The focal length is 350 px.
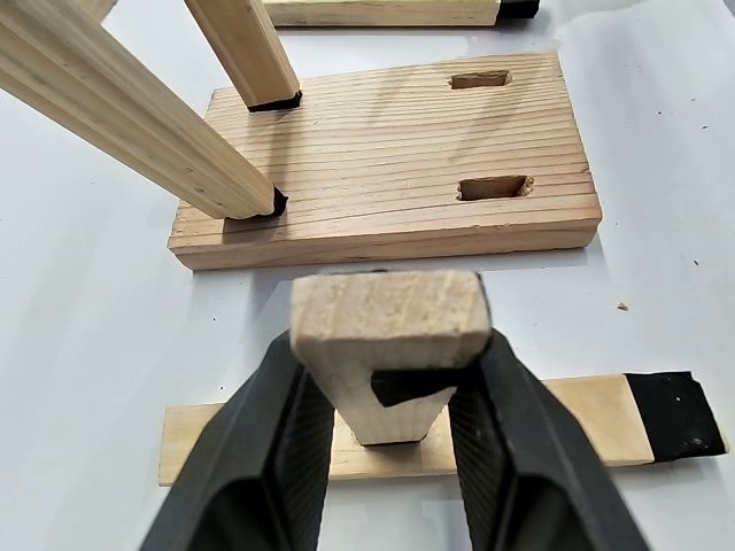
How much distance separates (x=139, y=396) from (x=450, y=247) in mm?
171

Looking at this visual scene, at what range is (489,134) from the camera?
0.623 ft

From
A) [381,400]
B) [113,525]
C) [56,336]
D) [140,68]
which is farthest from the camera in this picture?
[56,336]

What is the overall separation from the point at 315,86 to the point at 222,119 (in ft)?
0.199

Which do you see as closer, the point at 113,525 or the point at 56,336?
the point at 113,525

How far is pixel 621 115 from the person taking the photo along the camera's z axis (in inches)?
8.35

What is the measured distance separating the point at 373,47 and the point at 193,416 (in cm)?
26.9

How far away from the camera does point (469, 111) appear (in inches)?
7.79

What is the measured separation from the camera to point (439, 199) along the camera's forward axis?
0.582 feet

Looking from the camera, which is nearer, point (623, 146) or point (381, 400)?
point (381, 400)

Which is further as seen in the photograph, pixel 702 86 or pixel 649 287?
pixel 702 86

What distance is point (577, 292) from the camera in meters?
0.170

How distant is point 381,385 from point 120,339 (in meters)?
0.180

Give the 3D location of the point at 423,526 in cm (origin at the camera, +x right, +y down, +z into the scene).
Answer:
(1.6, 8.8, 13.5)

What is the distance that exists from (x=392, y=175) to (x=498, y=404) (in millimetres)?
151

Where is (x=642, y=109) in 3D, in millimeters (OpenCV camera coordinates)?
(160, -115, 212)

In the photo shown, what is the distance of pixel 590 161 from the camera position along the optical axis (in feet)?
0.659

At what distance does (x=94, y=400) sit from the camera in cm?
17.2

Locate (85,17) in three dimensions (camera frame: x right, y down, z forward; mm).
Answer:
(-84, -80, 97)

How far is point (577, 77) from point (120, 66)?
0.824 ft

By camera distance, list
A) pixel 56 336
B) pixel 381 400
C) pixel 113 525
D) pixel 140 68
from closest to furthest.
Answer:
pixel 381 400
pixel 140 68
pixel 113 525
pixel 56 336

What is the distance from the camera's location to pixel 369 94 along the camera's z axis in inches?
8.28

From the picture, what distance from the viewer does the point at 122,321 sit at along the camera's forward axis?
0.613 ft
